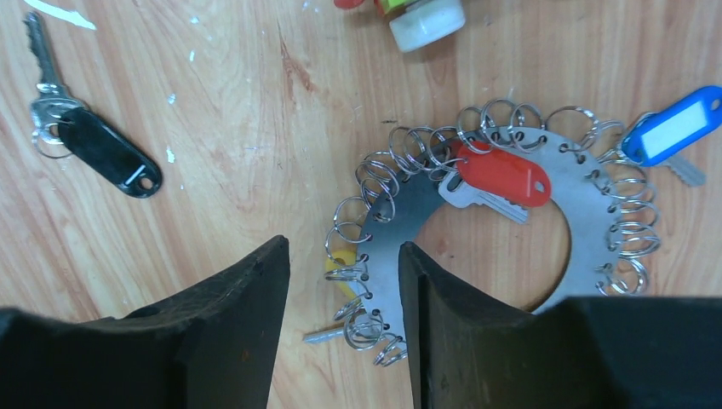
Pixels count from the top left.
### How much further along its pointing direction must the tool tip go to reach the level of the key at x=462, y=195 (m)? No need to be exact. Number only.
0.03

